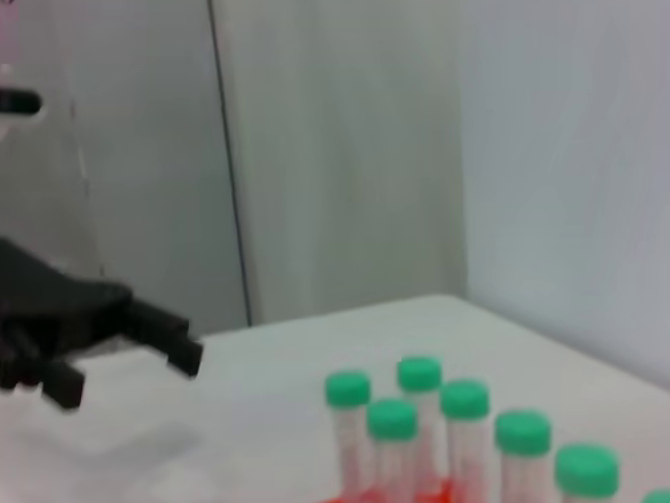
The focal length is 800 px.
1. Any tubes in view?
Yes
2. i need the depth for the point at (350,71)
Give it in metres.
1.161 m
